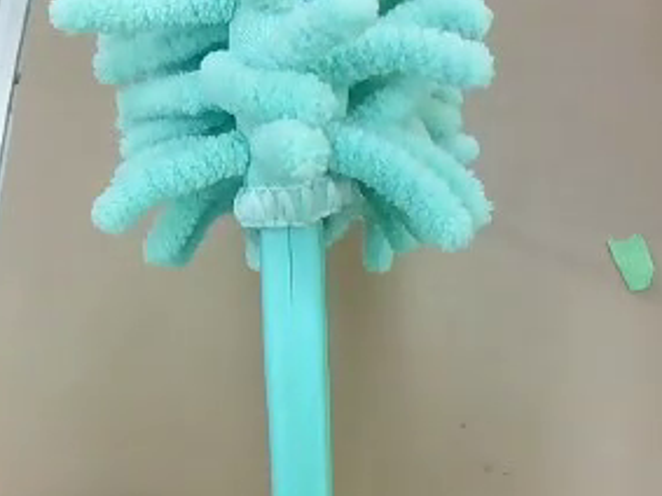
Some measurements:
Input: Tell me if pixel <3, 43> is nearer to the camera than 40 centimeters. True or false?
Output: False
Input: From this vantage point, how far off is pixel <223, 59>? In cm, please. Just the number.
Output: 11.3
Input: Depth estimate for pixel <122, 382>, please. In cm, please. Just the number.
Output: 44.6
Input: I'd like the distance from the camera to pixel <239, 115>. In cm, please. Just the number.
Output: 11.4
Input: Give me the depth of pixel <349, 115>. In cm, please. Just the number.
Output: 11.8
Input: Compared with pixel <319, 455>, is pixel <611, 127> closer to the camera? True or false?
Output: False
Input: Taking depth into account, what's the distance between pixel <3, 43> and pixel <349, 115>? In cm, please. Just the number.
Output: 57.9
